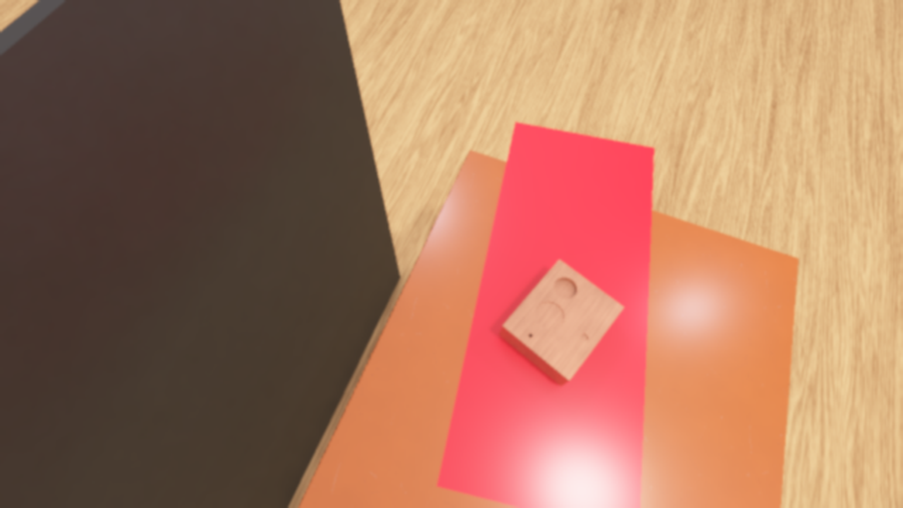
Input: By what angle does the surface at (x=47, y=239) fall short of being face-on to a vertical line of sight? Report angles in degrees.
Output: 90 deg
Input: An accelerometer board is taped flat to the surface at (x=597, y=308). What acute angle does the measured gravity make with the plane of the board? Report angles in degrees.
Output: 90 deg
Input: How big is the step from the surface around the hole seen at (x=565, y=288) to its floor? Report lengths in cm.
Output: 1.1 cm
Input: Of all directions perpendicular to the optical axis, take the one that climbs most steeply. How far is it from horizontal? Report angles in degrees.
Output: 26 deg
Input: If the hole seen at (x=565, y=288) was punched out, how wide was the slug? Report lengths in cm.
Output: 3.8 cm
